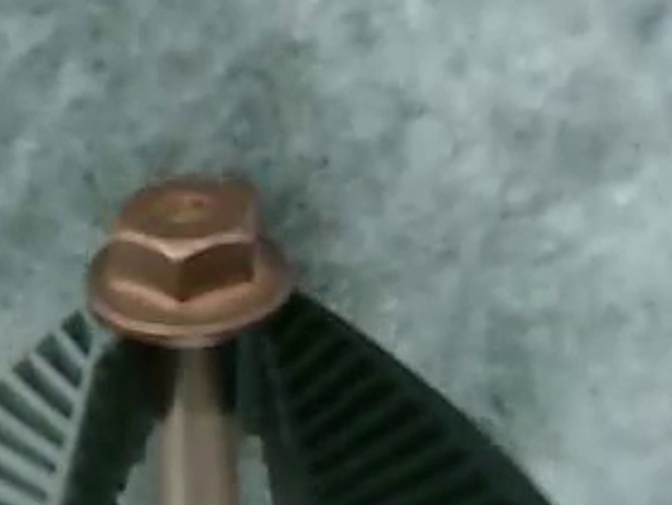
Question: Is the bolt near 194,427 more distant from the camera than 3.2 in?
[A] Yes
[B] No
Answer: [A] Yes

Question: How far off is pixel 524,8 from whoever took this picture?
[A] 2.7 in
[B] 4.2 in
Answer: [B] 4.2 in

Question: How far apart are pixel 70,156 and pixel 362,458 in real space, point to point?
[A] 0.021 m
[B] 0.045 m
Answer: [B] 0.045 m

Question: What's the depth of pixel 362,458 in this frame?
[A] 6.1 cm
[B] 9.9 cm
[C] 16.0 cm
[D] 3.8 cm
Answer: [B] 9.9 cm

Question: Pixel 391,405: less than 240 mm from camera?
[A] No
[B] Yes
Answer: [B] Yes

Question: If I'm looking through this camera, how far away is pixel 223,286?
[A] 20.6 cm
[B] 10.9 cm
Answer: [B] 10.9 cm

